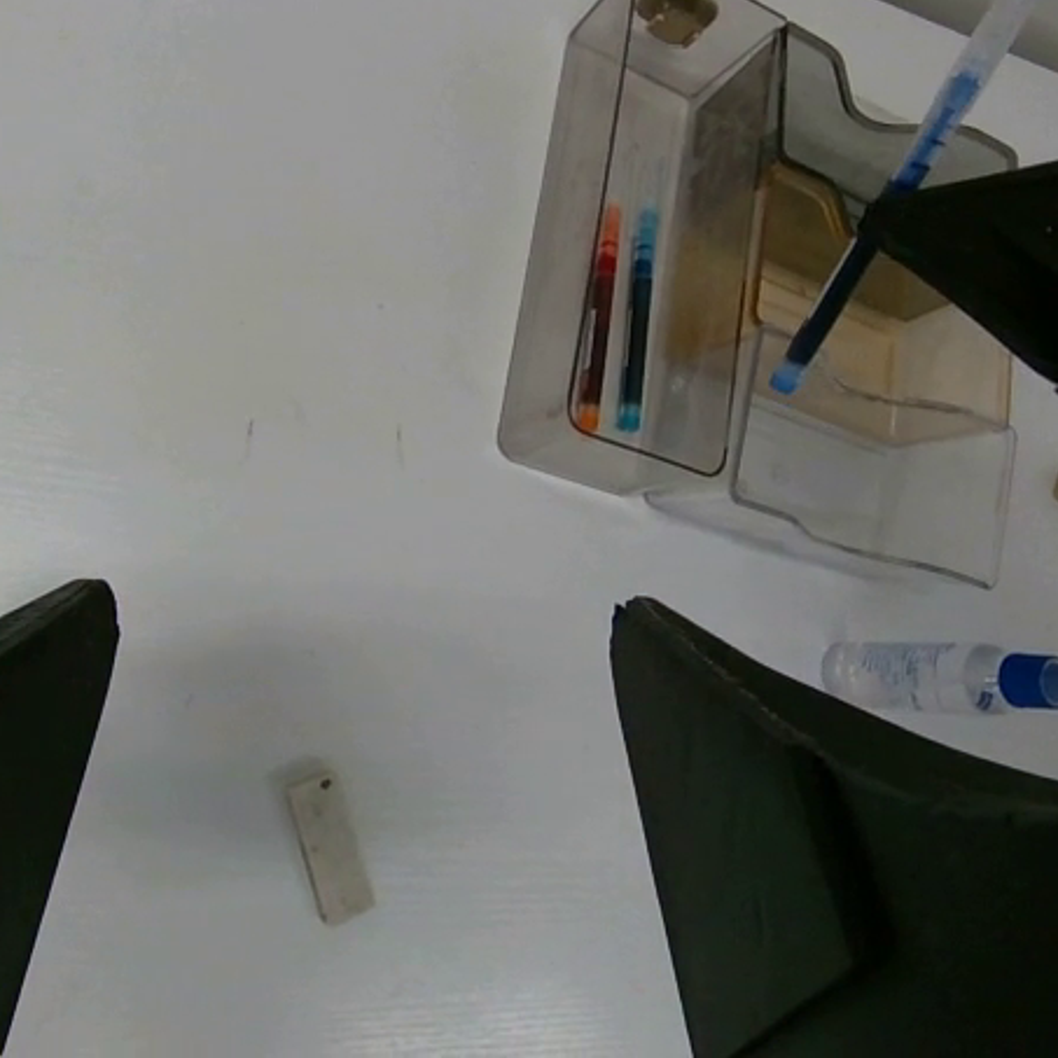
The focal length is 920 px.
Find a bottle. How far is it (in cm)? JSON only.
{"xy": [874, 673], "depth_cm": 43.3}
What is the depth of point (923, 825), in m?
0.06
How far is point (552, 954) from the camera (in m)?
0.38
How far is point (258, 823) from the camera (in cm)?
34.6
